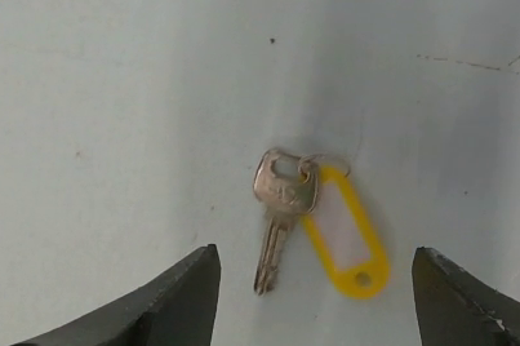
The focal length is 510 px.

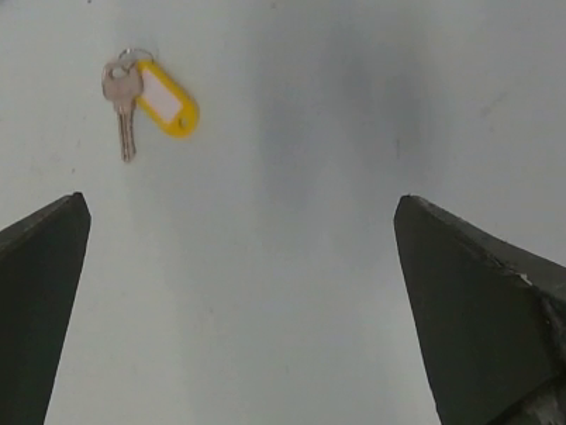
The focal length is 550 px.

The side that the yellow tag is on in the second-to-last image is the right.
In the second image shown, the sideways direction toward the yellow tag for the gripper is left.
